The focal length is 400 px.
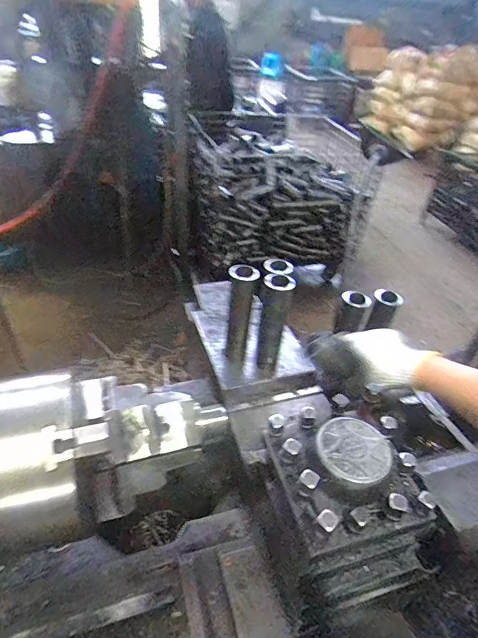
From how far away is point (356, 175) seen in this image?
2.267 metres

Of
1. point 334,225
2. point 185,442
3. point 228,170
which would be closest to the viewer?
point 185,442

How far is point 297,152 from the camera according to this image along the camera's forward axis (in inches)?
91.70

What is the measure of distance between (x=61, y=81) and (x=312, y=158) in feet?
4.536

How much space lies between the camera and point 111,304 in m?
2.199

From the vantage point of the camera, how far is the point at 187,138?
2.067m

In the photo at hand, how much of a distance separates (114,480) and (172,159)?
6.324 ft

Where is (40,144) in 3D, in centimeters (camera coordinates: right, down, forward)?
(-104.7, -92.0, 208.9)

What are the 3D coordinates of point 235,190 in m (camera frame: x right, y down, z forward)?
(-0.020, -0.667, 2.066)

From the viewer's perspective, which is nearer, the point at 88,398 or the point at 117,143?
the point at 88,398

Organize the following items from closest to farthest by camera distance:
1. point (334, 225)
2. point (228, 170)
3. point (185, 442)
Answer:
1. point (185, 442)
2. point (228, 170)
3. point (334, 225)

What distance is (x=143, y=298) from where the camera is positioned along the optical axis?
2.193 meters

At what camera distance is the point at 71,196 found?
86.63 inches

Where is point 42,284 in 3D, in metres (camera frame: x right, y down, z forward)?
(-1.094, -0.194, 2.211)

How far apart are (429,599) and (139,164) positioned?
2.164 m

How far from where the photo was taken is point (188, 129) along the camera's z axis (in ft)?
6.755

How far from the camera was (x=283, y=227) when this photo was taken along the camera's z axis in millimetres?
2215

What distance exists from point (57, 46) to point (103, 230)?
36.92 inches

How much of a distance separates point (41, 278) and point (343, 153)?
1.921 metres

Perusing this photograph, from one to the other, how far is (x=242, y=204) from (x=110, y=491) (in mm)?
1780

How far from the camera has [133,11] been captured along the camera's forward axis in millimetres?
2159

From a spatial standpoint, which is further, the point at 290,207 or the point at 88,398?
the point at 290,207

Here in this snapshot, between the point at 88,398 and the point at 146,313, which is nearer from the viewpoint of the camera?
the point at 88,398
